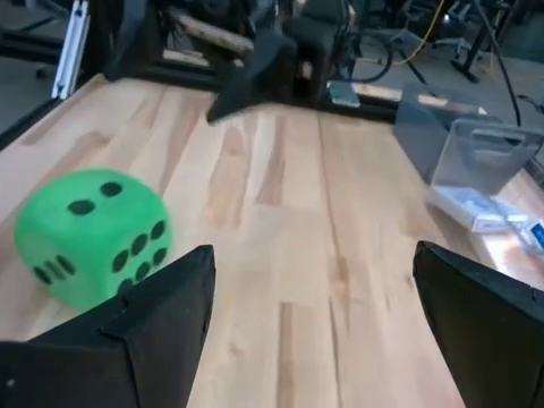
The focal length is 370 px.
the point at (224, 223) depth estimate = 38 centimeters.
the point at (469, 41) depth (from camera) = 400 centimeters.
closest between the point at (459, 57) and the point at (101, 228) = The point at (101, 228).
Euclidean distance the point at (224, 223) to the point at (252, 18) = 19 centimeters.
the point at (252, 18) camera range = 28 centimeters.
